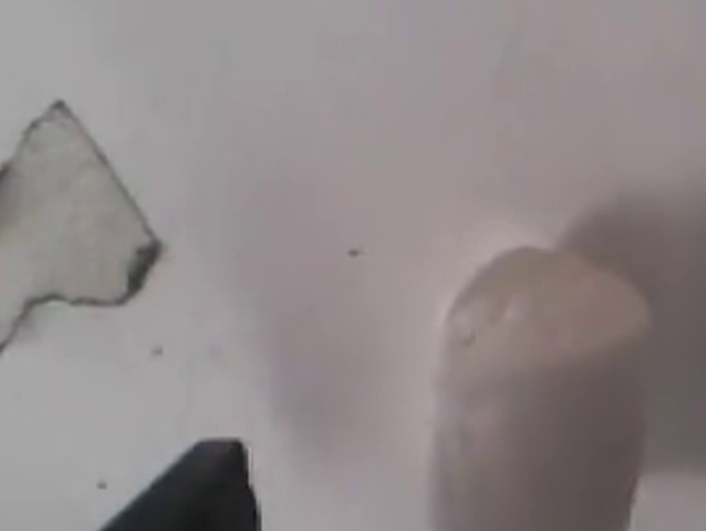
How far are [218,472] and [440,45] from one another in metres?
0.05

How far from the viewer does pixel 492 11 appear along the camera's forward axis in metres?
0.13

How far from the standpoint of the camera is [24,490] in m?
0.15

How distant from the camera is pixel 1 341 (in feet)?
0.49

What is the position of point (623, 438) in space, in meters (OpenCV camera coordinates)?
(0.030, 0.019, 0.142)

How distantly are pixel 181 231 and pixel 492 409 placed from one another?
3.9cm

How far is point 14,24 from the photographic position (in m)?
0.14

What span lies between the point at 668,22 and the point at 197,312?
61 millimetres

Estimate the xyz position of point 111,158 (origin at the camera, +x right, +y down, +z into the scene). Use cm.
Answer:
(-2.6, -1.2, 14.3)

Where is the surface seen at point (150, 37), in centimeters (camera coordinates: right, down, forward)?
(-2.1, -2.4, 13.9)

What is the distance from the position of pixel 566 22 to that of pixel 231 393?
5.6 centimetres

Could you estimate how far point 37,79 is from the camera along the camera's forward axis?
142mm

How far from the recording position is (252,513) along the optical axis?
119 mm

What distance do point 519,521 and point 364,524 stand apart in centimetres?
1.8

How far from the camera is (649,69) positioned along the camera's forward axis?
5.25 inches

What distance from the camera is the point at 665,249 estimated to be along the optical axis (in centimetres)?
13.8

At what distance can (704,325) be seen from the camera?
0.459ft
